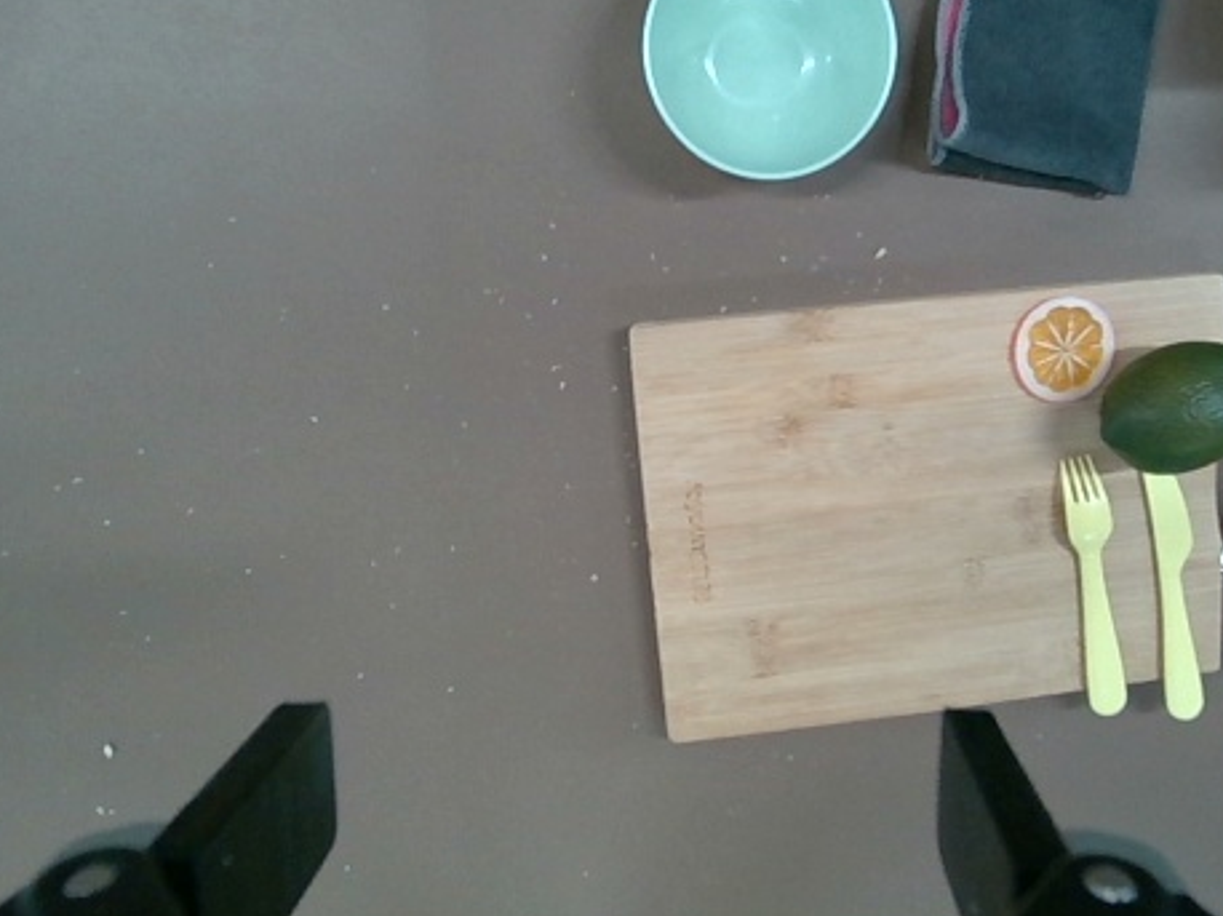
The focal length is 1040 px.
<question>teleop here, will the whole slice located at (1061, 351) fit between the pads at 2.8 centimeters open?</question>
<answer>No</answer>
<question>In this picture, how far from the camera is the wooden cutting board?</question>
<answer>57.1 centimeters</answer>
